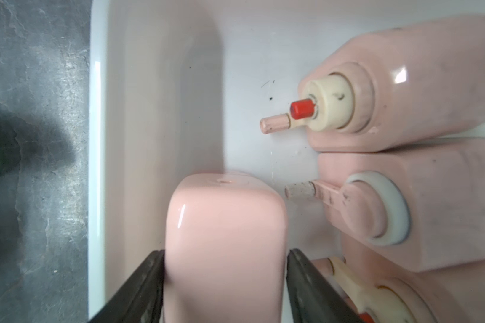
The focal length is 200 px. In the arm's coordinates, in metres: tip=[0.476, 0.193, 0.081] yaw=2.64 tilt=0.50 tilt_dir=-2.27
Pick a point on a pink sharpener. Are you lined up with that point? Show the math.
Pink sharpener: pixel (225, 215)
Where the gripper would land: (227, 259)
Offset right in the image ≈ -0.003 m
Offset up in the image ≈ 0.024 m
Image right, in the arm's axes = (cos(yaw), sin(yaw)) = (cos(2.64), sin(2.64)) = (-0.877, 0.481)
Image up, in the arm's axes = (-sin(yaw), cos(yaw)) = (-0.481, -0.877)
Move = offset right * image right + offset up * image up = -0.003 * (-0.877, 0.481) + 0.024 * (-0.481, -0.877) = (-0.009, -0.022) m
Target = tip + move = (0.476, 0.193) + (-0.009, -0.022) = (0.467, 0.171) m
Distance to move = sqrt((-0.009)^2 + (-0.022)^2) = 0.024 m
Lined up (within 0.02 m)? 0.024 >= 0.02, so no
